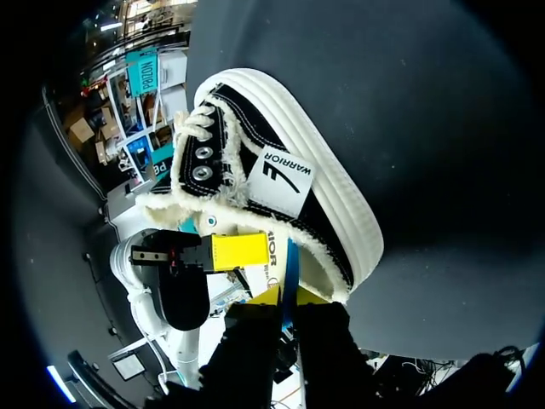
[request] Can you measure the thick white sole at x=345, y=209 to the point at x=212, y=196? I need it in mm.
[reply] 76 mm.
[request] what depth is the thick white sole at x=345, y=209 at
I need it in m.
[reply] 0.10 m.
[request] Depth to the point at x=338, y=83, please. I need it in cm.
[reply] 9 cm.
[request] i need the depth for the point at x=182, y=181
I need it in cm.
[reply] 9 cm.
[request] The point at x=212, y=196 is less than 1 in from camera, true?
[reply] No.
